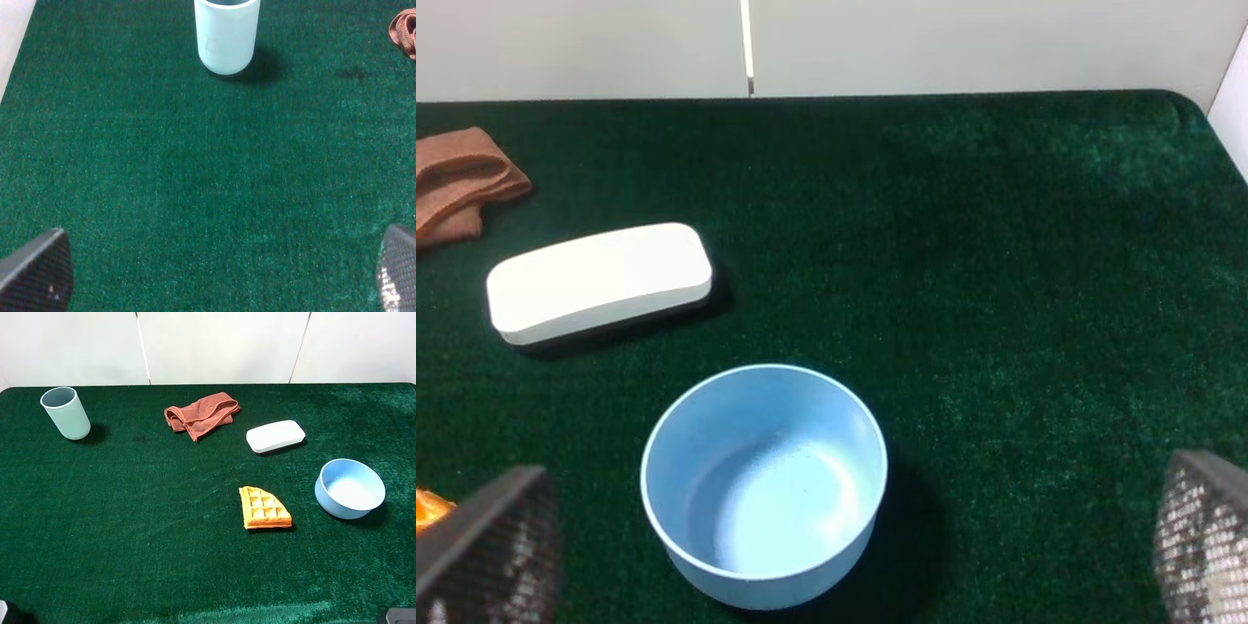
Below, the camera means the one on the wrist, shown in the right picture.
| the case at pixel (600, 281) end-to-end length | 134 millimetres |
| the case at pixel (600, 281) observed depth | 482 millimetres |
